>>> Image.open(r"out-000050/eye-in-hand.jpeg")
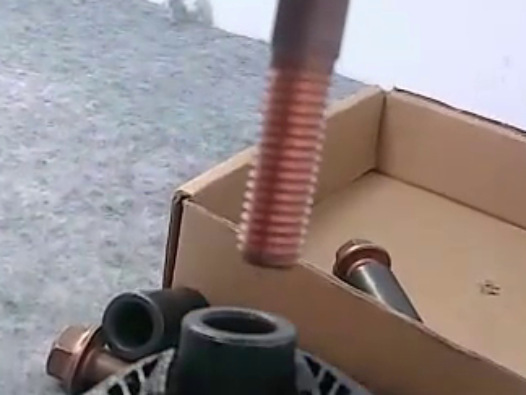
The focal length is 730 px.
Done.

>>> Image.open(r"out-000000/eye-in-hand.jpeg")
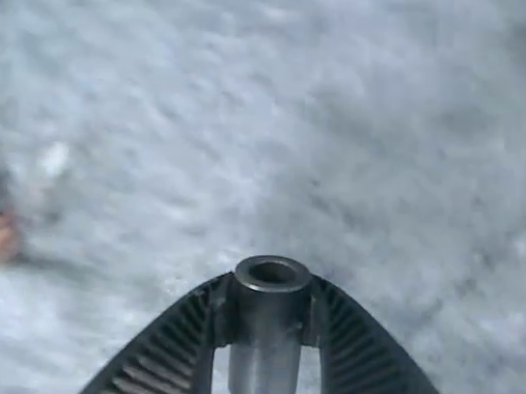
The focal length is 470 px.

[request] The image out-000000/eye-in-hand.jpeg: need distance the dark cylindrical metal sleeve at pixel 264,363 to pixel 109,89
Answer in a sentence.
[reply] The distance is about 7.8 centimeters.
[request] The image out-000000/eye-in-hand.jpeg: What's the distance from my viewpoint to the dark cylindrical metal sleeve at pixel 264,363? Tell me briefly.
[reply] Close to 11.3 centimeters.
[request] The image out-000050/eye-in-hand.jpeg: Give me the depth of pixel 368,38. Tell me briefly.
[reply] 45.7 centimeters from the camera.
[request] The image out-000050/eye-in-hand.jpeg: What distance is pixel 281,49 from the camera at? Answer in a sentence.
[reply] The camera is 9.8 centimeters from pixel 281,49.
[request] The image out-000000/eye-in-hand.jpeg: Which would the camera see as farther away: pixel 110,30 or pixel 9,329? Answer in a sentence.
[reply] Pixel 9,329 is deeper.
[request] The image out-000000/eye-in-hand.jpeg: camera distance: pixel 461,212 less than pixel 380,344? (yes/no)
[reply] No
